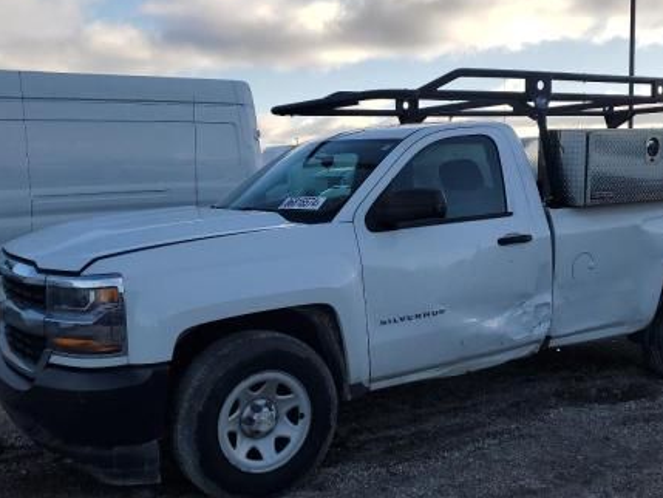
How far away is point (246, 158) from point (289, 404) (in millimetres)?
6677

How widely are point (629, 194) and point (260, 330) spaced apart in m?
2.75

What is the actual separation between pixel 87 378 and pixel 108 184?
636 centimetres

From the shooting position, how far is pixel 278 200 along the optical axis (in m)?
4.80

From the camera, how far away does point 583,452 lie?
4.43 m

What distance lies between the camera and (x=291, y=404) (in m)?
4.00

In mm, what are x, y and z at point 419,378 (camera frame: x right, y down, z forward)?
(504, 738, 4495)

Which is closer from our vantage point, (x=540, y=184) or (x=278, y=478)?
(x=278, y=478)

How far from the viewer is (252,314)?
13.2 feet

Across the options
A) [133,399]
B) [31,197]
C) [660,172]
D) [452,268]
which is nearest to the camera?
[133,399]

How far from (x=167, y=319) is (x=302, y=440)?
3.11 feet

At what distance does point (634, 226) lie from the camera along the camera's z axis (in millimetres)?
5354

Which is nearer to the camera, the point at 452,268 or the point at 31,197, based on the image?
the point at 452,268

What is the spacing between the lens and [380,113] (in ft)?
18.7

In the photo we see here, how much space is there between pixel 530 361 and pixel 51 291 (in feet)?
13.3

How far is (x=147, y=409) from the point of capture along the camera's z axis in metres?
3.65

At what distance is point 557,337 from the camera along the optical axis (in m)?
5.06

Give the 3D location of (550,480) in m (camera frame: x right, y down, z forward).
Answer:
(1.15, 1.21, 4.05)

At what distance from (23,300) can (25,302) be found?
25mm

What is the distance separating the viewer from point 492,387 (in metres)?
5.79

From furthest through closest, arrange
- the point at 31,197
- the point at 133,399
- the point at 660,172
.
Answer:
the point at 31,197, the point at 660,172, the point at 133,399

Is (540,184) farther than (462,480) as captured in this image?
Yes

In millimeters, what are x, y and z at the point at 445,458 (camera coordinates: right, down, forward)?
(646, 1184, 4418)
